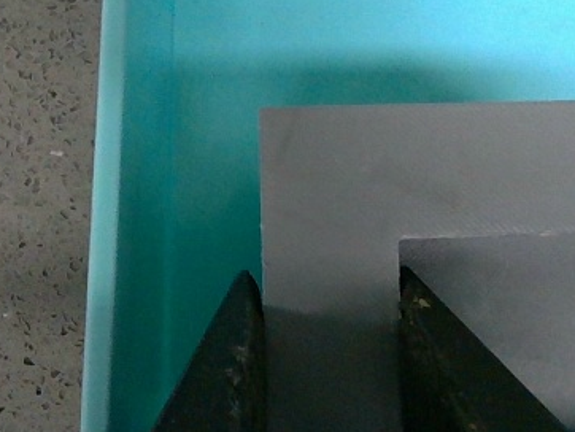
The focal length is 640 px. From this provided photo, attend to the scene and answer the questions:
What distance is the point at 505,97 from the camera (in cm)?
21.6

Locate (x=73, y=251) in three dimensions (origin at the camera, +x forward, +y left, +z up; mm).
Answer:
(189, 64, -11)

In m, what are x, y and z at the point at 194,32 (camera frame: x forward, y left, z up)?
(0.199, 0.030, 0.059)

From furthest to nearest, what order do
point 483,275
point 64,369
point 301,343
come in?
point 64,369 → point 483,275 → point 301,343

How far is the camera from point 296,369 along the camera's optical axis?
0.09 metres

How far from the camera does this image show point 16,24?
19.6 cm

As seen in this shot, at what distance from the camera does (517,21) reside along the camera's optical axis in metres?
0.22

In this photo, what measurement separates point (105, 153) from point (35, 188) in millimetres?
109

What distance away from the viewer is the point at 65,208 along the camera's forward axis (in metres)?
0.19

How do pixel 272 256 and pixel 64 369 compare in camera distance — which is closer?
pixel 272 256

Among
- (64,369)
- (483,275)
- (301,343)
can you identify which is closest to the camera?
(301,343)

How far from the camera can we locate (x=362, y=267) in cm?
9.1

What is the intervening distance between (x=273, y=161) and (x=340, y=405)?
0.04 metres

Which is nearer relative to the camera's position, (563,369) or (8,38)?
(563,369)

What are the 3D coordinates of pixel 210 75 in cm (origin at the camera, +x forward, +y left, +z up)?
(19.7, 2.4, 4.4)

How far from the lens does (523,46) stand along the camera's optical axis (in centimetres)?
22.0

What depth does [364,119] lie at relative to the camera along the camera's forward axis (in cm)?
9.2

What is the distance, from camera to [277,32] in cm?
20.3

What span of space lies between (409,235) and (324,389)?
0.03m

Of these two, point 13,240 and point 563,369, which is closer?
point 563,369

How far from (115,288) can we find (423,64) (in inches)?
6.03

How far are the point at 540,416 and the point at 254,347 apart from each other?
0.112 feet
